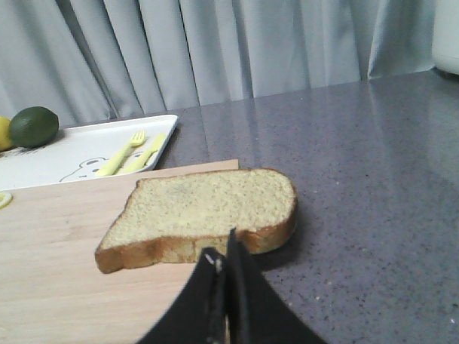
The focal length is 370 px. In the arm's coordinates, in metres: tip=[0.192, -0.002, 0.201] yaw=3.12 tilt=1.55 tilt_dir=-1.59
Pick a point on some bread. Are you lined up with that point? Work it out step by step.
Bread: at (173, 216)
Spot straight below the gripper: below the picture
Offset right in the picture ≈ -0.048 m
Offset up in the picture ≈ 0.152 m
Picture right, in the arm's axes = (cos(yaw), sin(yaw)) = (cos(3.12), sin(3.12)) = (-1.000, 0.022)
Picture up, in the arm's axes = (-sin(yaw), cos(yaw)) = (-0.022, -1.000)
Move = offset right · picture right + offset up · picture up = -0.048 · (-1.000, 0.022) + 0.152 · (-0.022, -1.000) = (0.045, -0.153) m
Goal = tip + move = (0.192, -0.002) + (0.045, -0.153) = (0.237, -0.155) m
Length of the move = √(0.045² + (-0.153)²) = 0.159 m
Lined up (within 0.02 m)? 0.159 ≥ 0.02, so no
